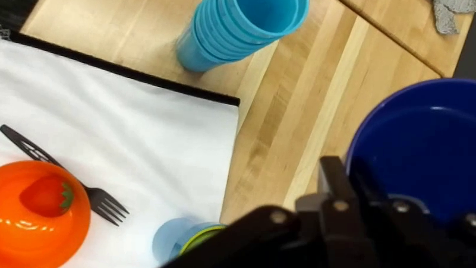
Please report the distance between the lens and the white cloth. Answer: 21.1 in
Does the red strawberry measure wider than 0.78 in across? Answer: yes
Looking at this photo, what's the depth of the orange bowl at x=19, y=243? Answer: 18.4 in
